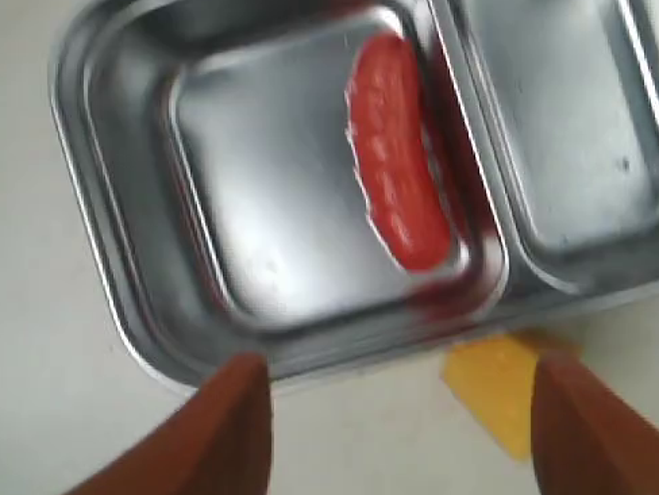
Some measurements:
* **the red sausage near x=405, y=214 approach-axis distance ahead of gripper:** 13.1 centimeters
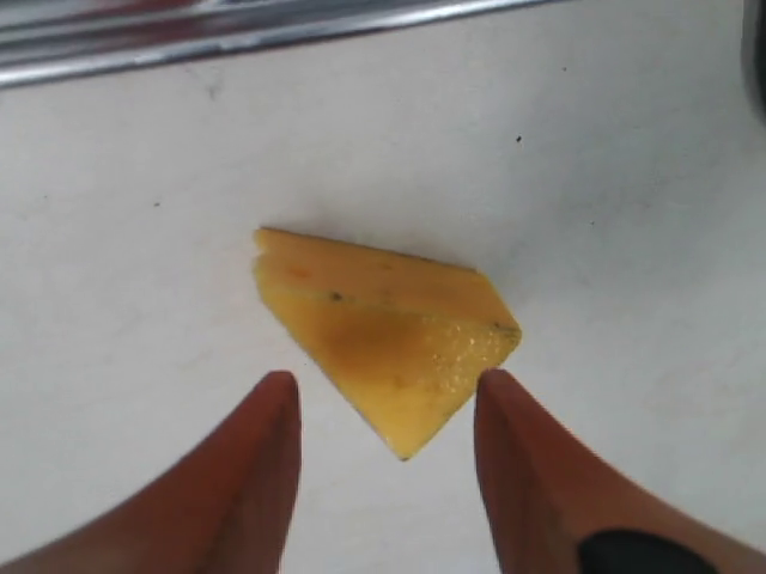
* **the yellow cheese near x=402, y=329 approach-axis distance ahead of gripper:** 2.7 centimeters
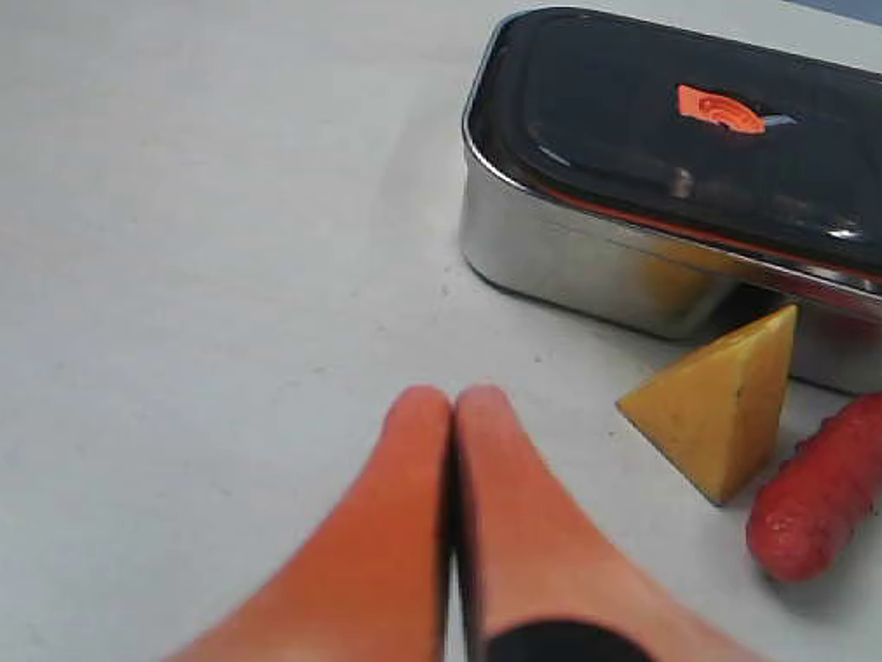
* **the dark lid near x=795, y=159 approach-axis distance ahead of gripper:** 21.2 centimeters
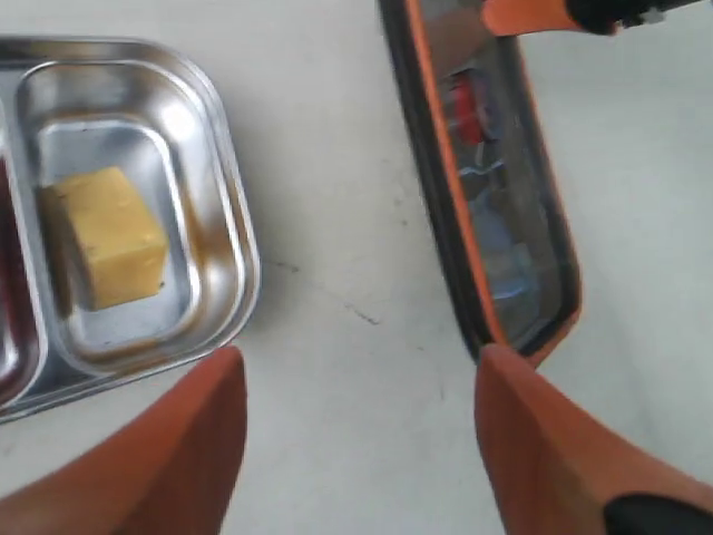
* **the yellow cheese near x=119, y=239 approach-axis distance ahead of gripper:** 14.1 centimeters
